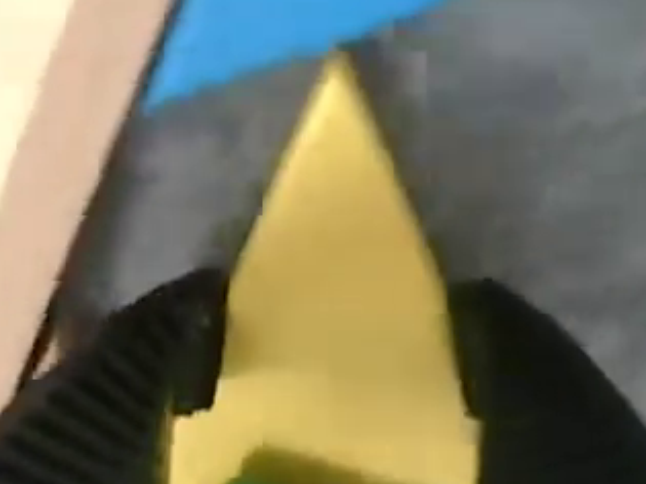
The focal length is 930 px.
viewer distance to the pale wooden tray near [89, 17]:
3.7 in
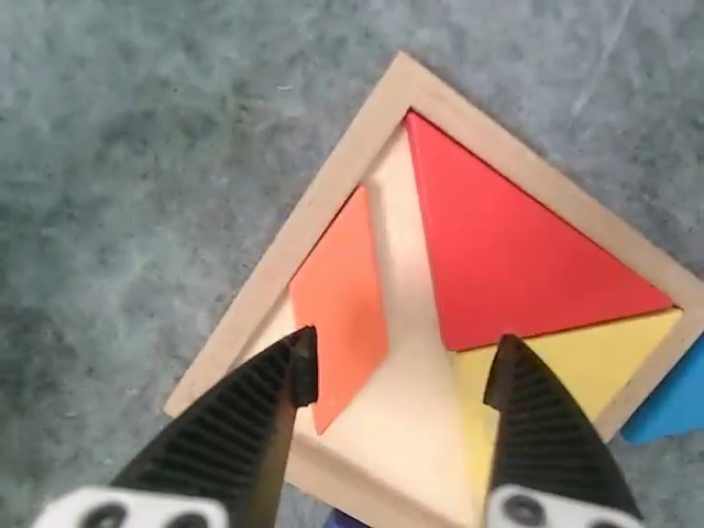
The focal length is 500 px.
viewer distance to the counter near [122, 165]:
5.7 in
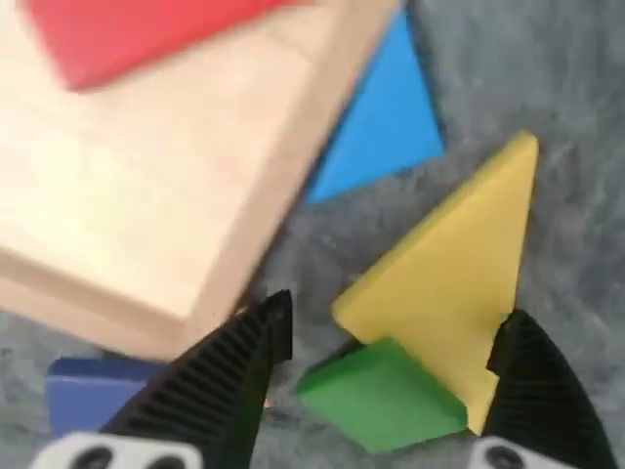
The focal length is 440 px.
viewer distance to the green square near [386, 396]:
5.0 in
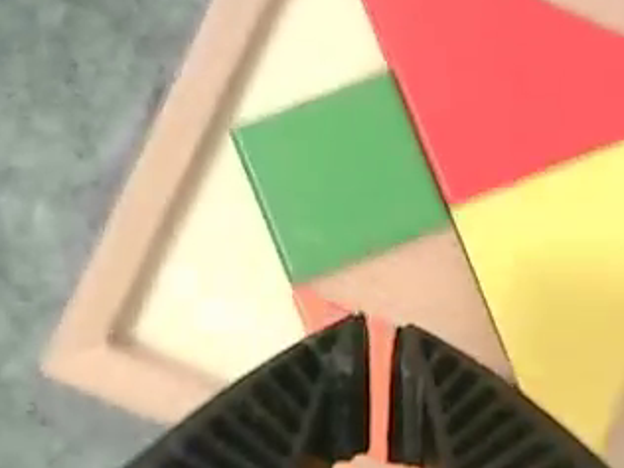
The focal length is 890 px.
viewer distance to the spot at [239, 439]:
4.0 in
